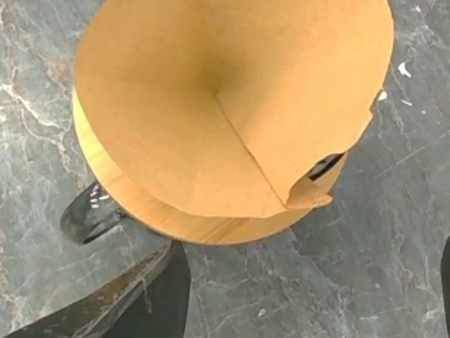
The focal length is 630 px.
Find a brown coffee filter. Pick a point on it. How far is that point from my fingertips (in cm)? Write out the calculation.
Where the fingertips would meet: at (314, 256), depth ~ 15.0 cm
Brown coffee filter: at (235, 47), depth ~ 25.1 cm
Ahead = object depth - fingertip depth = 25.1 - 15.0 = 10.1 cm
Right of the fingertips ~ -3.2 cm
Down from the fingertips ~ -7.1 cm
Total distance = sqrt(ahead**2 + right**2 + down**2) = sqrt(10.1**2 + (-3.2)**2 + (-7.1)**2) = 12.8 cm
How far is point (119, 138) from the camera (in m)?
0.190
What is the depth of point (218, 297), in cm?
36.3
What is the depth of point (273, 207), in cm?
19.7
